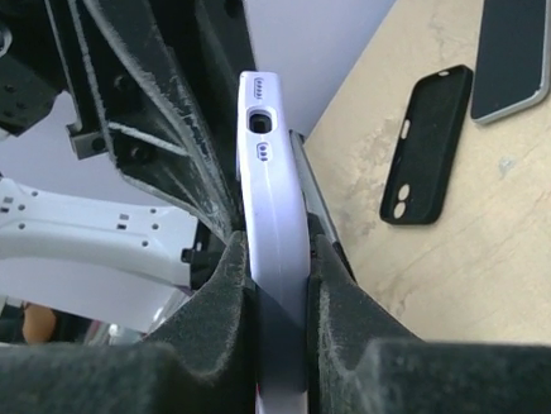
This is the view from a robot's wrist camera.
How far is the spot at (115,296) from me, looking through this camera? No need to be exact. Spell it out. One hundred three centimetres.
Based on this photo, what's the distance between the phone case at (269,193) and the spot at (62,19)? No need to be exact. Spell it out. Fourteen centimetres.
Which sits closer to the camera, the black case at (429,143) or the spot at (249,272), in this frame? The spot at (249,272).
